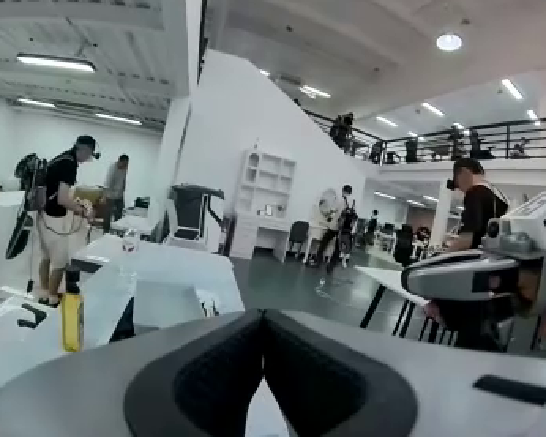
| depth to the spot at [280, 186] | 14.7 ft. |
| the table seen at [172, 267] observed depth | 3.6 ft. |
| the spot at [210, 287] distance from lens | 3.3 ft. |
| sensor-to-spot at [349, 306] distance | 9.8 ft. |
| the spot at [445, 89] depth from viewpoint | 15.4 ft. |
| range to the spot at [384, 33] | 16.6 ft. |
